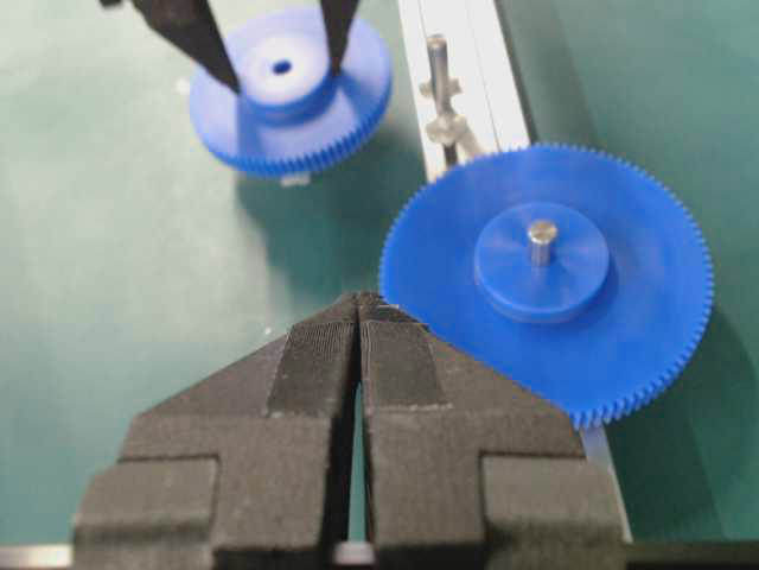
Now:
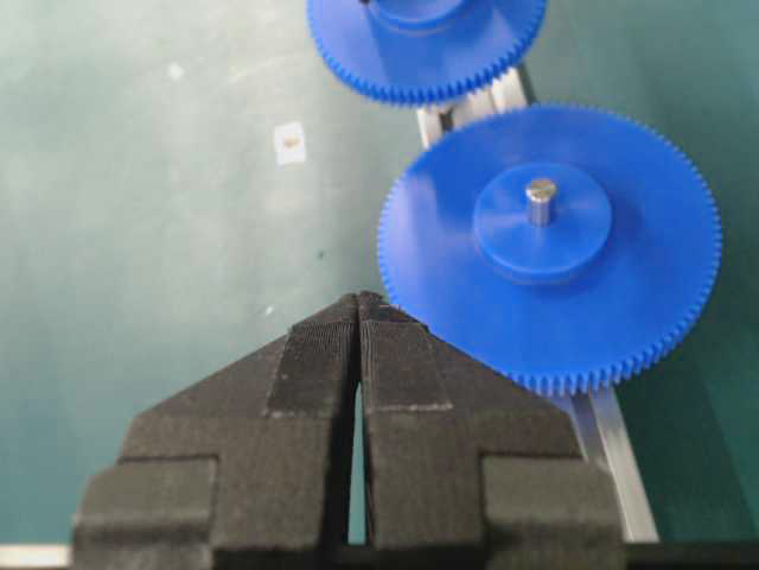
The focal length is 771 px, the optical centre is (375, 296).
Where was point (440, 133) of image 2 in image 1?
[444, 167]
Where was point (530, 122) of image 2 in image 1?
[533, 162]
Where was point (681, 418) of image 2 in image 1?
[665, 457]
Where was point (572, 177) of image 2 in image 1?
[572, 220]
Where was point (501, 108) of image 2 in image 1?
[504, 146]
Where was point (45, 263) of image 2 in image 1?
[45, 272]
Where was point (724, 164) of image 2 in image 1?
[715, 211]
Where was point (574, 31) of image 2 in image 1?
[576, 71]
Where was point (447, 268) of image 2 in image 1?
[448, 302]
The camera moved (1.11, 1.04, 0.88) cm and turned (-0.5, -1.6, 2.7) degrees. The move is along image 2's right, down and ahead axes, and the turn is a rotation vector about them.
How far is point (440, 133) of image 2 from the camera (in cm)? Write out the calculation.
Same point in image 1: (444, 167)
Lens distortion: small
Without the rotation = (444, 167) rotated by (0.5, 1.6, -2.7) degrees = (460, 156)
Parallax in y = 156 - 133 = 23 px
Pixels from centre = 156 - 296 = -140 px
Depth = (focal length * move down - pixels from centre * move ahead) / parallax = (771 * 1.04 - (-140) * 0.88) / 23 = (801.84 - (-123.2)) / 23 = 925.04 / 23 = 40.2 cm
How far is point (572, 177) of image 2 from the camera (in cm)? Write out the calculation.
Same point in image 1: (572, 220)
Lens distortion: small
Without the rotation = (572, 220) rotated by (0.5, 1.6, -2.7) degrees = (591, 203)
Parallax in y = 203 - 177 = 26 px
Pixels from centre = 203 - 296 = -93 px
Depth = (focal length * move down - pixels from centre * move ahead) / parallax = (771 * 1.04 - (-93) * 0.88) / 26 = (801.84 - (-81.84)) / 26 = 883.68 / 26 = 34.0 cm
